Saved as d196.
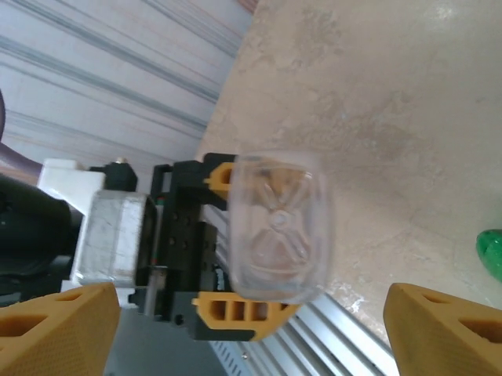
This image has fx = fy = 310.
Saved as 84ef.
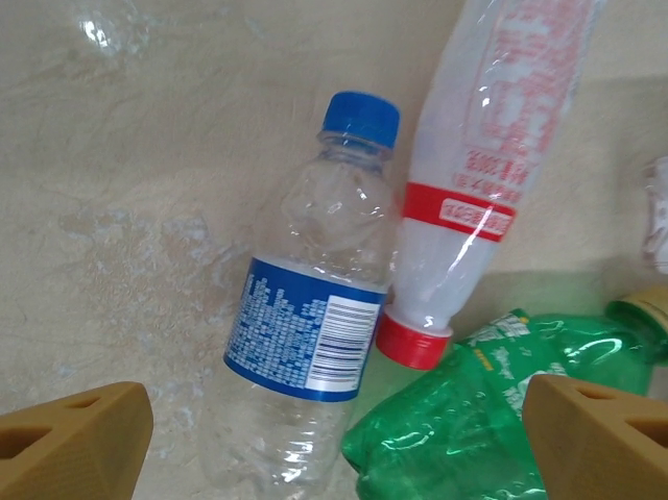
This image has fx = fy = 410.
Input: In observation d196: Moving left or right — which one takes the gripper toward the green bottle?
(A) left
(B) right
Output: B
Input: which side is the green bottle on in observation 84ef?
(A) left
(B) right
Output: B
